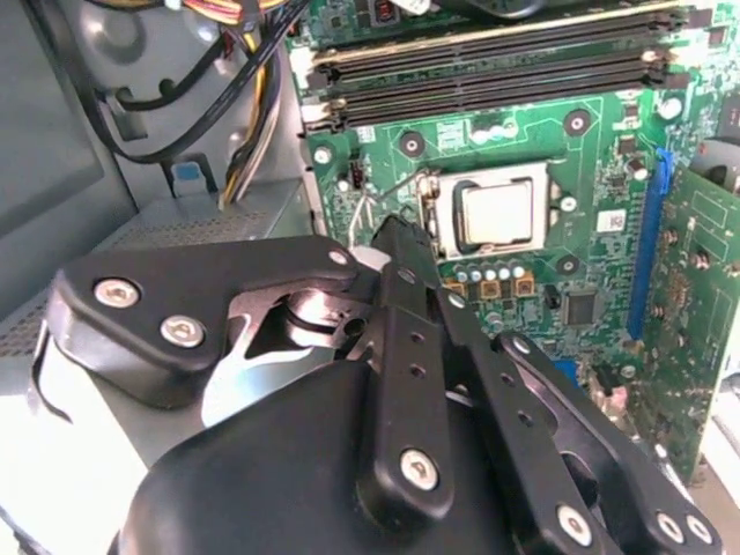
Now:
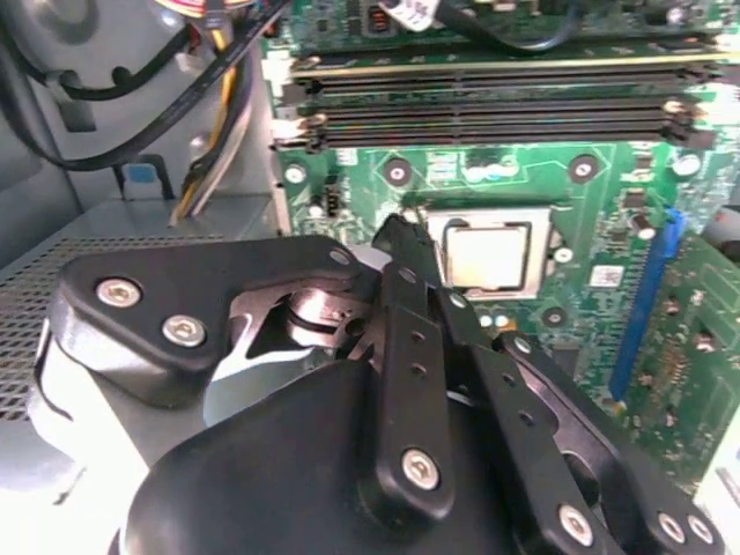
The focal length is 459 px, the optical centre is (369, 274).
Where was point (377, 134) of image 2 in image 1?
[391, 111]
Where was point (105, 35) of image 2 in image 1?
[152, 53]
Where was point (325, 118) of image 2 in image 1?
[345, 102]
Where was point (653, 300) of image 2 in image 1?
[656, 236]
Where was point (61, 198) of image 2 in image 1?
[120, 200]
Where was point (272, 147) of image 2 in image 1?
[300, 135]
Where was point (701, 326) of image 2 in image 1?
[697, 248]
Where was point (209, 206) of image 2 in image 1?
[249, 193]
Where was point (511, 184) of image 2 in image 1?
[513, 144]
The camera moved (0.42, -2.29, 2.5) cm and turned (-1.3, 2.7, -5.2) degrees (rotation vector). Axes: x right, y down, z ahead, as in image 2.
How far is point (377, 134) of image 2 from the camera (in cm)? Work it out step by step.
In image 1: (391, 111)
Lens distortion: small
With the camera's turn undone = (391, 111) rotated by (1.3, -2.7, 5.2) degrees = (385, 101)
Disparity in y = 101 - 134 = -33 px
Pixels from centre = 101 - 274 = -173 px
Depth = (focal length * move down - pixels from centre * move ahead) / disparity = (459 * (-2.29) - (-173) * 2.5) / (-33) = (-1051.11 - (-432.5)) / (-33) = -618.61 / (-33) = 18.7 cm
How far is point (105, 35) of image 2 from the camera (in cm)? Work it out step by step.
In image 1: (152, 53)
Lens distortion: small
With the camera's turn undone = (152, 53) rotated by (1.3, -2.7, 5.2) degrees = (145, 14)
Disparity in x = 145 - 105 = 40 px
Pixels from centre = 145 - 369 = -224 px
Depth = (focal length * move right - pixels from centre * move ahead) / disparity = (459 * 0.42 - (-224) * 2.5) / 40 = (192.78 - (-560)) / 40 = 752.78 / 40 = 18.8 cm
